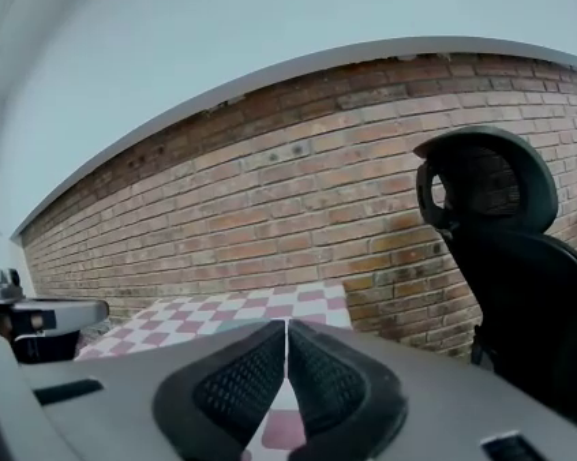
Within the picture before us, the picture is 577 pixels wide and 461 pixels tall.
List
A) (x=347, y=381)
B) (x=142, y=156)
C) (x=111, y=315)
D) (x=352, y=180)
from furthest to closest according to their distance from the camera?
(x=111, y=315), (x=142, y=156), (x=352, y=180), (x=347, y=381)

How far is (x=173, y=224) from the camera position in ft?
2.51

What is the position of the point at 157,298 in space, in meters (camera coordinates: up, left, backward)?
(-0.323, 0.609, -0.850)

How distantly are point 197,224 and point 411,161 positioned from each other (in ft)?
2.56

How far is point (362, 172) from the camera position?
0.61m

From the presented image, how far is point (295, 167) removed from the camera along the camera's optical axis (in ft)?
2.11

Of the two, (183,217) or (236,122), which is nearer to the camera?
(236,122)

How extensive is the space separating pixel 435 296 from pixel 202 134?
1.03 metres

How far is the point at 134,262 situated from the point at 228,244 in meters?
0.54

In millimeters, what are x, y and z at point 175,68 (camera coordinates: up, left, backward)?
(531, 376, -515)

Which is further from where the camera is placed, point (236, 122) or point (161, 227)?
point (161, 227)

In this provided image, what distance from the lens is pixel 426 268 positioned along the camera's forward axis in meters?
0.62

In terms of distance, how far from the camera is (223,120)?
65.9 cm

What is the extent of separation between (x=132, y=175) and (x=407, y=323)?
50.13 inches

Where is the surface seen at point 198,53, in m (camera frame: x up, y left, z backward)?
(0.560, 0.288, -0.494)

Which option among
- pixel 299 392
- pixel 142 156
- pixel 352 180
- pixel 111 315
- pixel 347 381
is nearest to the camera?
pixel 347 381

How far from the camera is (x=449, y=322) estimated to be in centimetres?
63.0

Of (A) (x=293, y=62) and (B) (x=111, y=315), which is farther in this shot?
(B) (x=111, y=315)

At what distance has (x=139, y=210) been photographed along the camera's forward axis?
79.2cm

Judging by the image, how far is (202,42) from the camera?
48.4 centimetres

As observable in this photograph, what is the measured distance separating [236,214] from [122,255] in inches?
27.10

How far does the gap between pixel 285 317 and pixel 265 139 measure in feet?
1.81

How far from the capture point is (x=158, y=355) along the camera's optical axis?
0.07 meters
